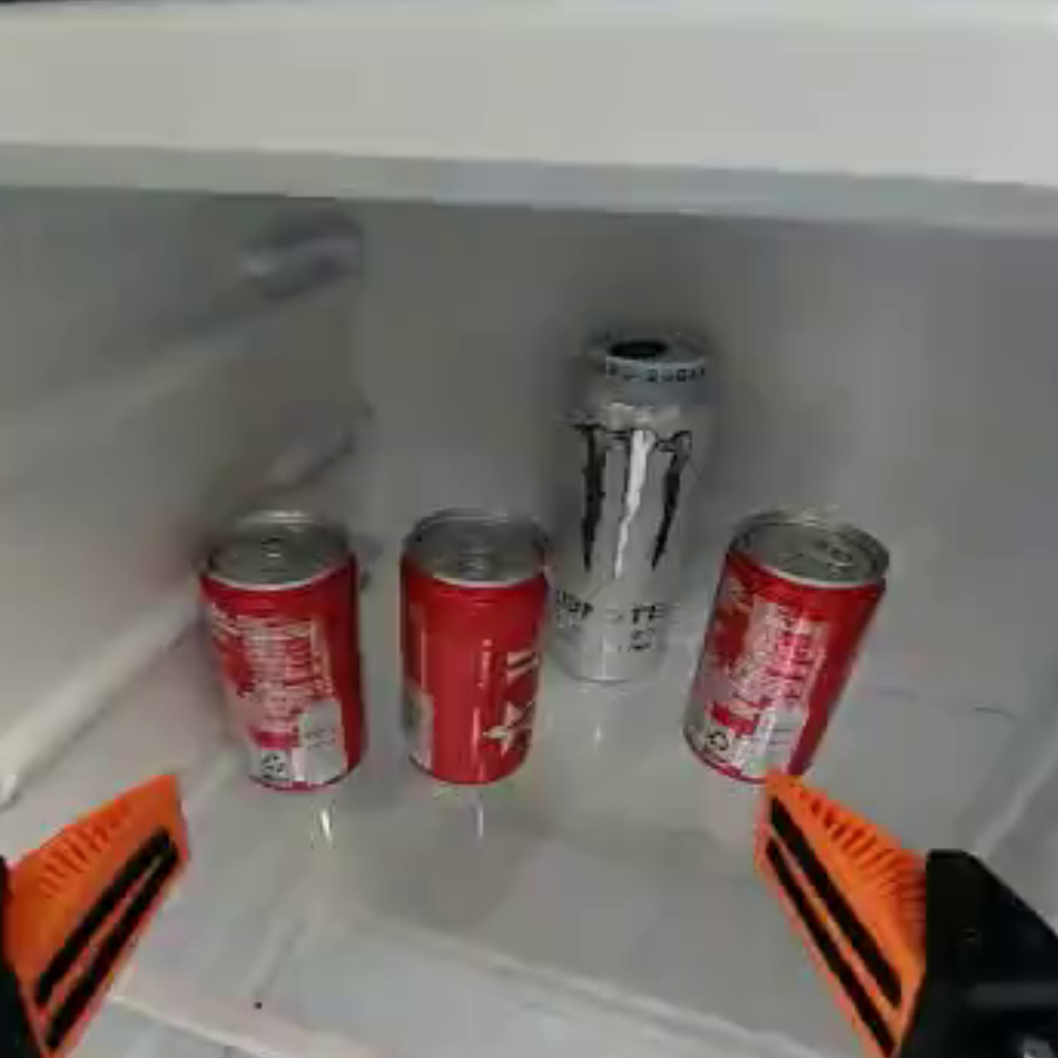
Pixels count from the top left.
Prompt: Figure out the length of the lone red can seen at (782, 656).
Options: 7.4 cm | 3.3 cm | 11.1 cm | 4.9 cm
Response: 11.1 cm

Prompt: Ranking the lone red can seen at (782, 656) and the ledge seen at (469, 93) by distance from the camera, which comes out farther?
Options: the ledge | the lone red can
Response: the lone red can

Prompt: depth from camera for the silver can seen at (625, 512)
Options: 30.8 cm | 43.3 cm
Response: 30.8 cm

